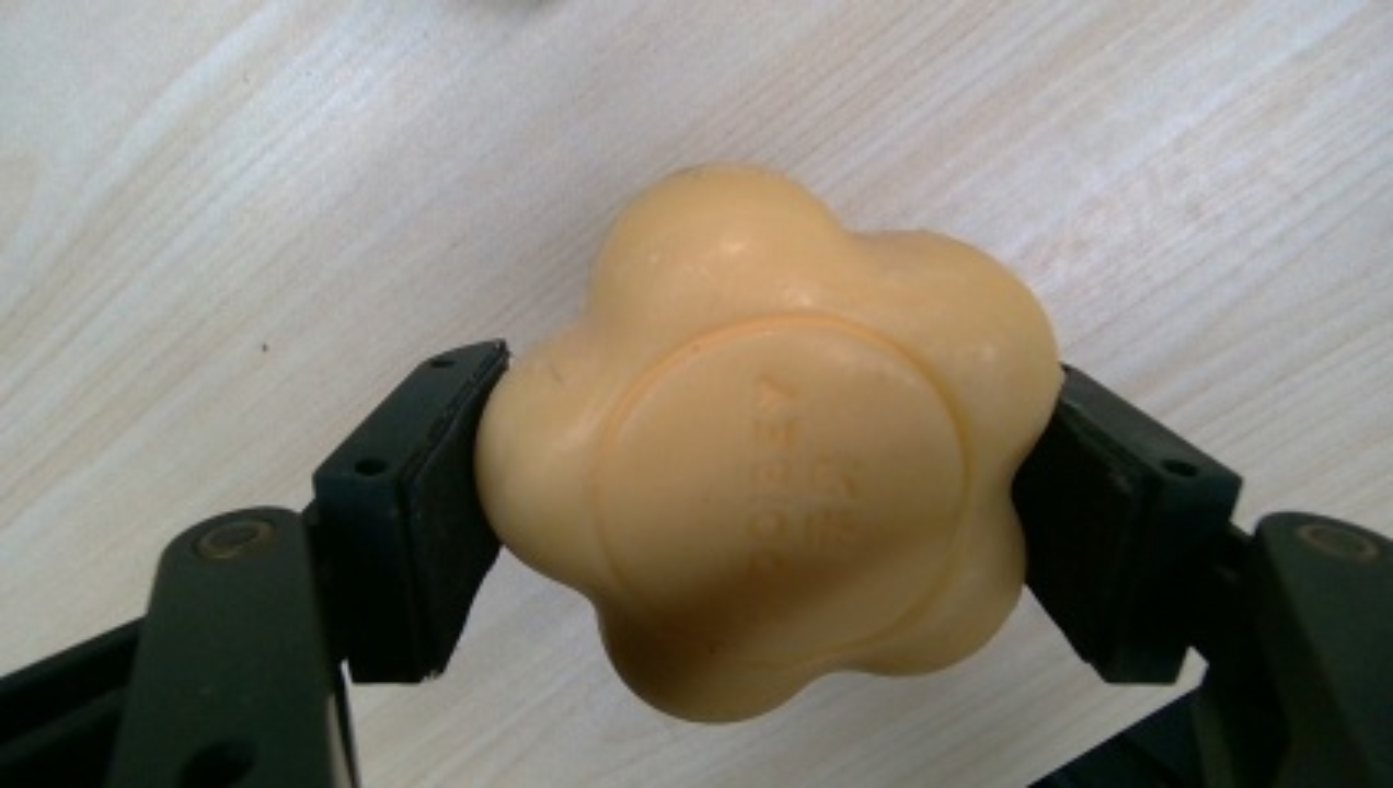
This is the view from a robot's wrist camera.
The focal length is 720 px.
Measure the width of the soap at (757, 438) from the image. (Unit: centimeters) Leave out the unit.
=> 6.6
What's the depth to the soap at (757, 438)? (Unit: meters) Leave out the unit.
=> 0.073
